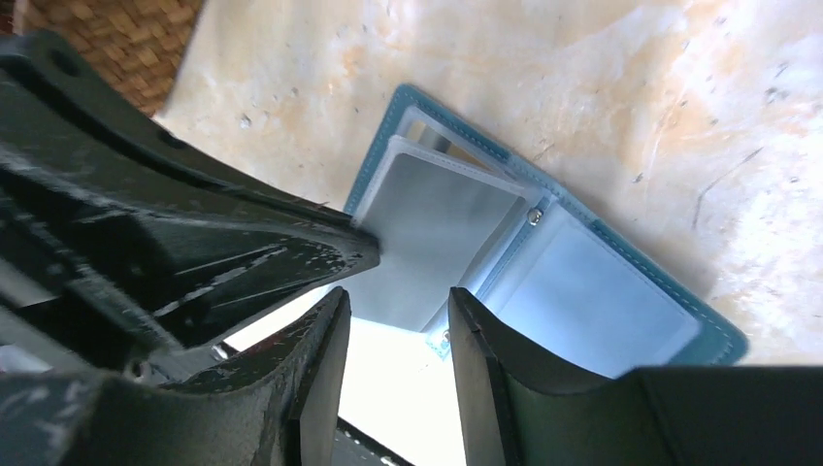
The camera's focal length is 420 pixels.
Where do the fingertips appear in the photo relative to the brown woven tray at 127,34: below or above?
In the photo, the fingertips are below the brown woven tray at 127,34.

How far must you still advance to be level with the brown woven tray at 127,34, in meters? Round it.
0.14 m from the fingertips.

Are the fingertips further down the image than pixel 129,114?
Yes.

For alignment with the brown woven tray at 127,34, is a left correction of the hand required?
yes

